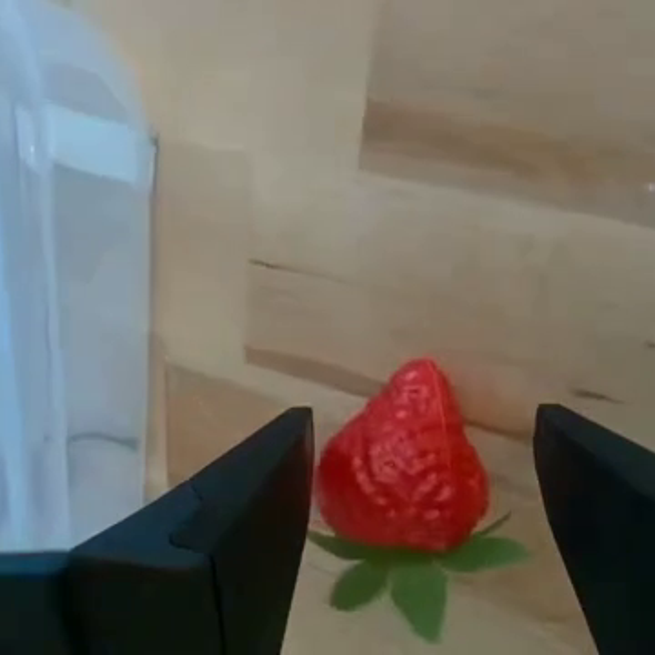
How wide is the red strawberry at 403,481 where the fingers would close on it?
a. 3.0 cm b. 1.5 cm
a

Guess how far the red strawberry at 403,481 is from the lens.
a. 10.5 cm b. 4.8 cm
a

